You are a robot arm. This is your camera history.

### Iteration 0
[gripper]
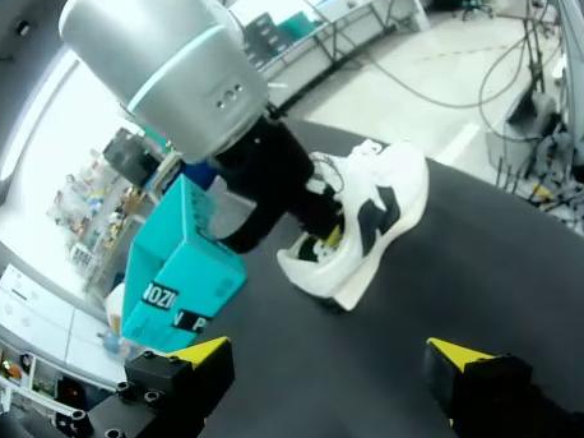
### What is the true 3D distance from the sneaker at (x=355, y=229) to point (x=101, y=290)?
Approximately 376.2 centimetres

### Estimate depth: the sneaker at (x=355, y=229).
Approximately 32.4 centimetres

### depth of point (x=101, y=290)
Approximately 284.3 centimetres


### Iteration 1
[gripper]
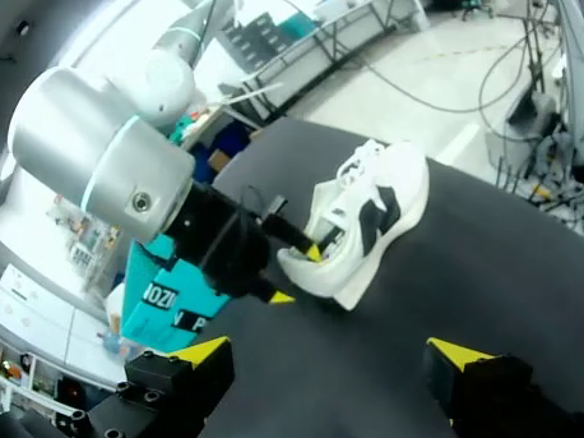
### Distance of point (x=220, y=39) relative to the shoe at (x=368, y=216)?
Approximately 289.2 centimetres

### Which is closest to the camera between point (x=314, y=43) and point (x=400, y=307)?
Point (x=400, y=307)

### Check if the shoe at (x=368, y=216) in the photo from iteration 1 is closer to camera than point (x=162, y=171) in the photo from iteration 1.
No

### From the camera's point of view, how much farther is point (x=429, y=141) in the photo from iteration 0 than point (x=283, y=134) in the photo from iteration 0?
Approximately 129.5 centimetres

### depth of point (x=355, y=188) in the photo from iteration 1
Approximately 35.1 centimetres

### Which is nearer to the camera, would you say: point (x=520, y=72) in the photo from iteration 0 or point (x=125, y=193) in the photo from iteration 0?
Point (x=520, y=72) in the photo from iteration 0

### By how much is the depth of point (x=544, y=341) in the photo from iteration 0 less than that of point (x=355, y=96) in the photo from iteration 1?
231.7 centimetres

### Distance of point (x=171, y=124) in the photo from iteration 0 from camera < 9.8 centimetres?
No

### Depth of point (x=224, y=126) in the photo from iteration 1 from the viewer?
Approximately 285.0 centimetres

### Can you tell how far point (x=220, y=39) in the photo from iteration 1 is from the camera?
Approximately 232.8 centimetres

